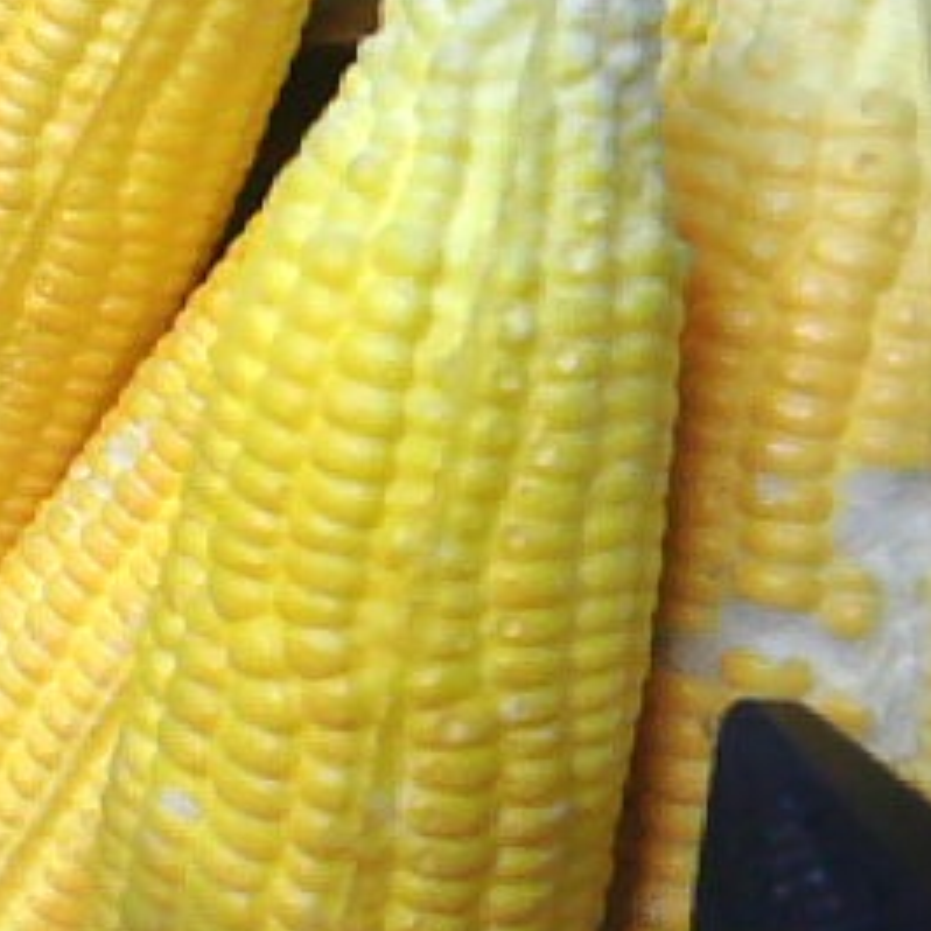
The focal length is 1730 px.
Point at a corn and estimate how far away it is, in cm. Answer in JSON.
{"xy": [379, 705], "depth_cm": 15.0}
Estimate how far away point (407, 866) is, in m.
0.152
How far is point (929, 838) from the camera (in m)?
0.098
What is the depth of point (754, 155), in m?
0.170
